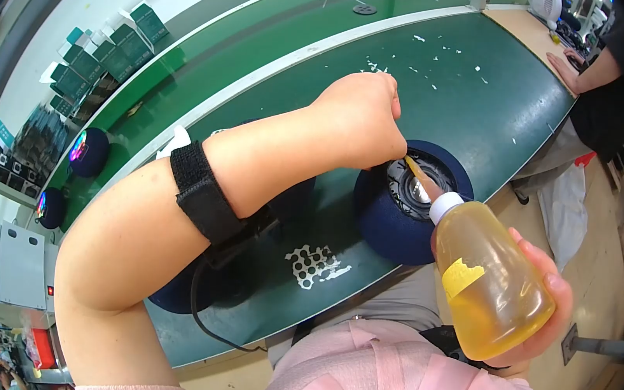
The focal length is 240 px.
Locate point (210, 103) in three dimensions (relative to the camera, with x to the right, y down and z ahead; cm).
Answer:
(-20.2, -18.4, 42.1)

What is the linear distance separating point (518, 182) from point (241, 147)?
50.61 inches

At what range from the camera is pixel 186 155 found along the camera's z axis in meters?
0.113

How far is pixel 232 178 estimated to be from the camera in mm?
116

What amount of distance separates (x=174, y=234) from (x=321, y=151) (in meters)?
0.090

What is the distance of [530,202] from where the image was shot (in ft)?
2.803

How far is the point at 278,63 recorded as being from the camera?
1.398 feet

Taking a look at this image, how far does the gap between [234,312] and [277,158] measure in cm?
25.9

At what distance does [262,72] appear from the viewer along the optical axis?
425 mm

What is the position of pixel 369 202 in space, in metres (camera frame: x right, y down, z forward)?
(0.055, 0.007, 0.224)

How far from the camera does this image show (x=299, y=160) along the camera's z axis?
12.6 cm

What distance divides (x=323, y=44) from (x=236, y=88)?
0.202 meters

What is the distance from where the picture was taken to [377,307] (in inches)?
15.99

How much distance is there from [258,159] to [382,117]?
0.084m

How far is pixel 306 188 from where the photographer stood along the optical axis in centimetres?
32.4

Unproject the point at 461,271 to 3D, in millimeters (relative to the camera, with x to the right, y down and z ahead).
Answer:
(85, 43, 111)

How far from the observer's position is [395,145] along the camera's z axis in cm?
15.5
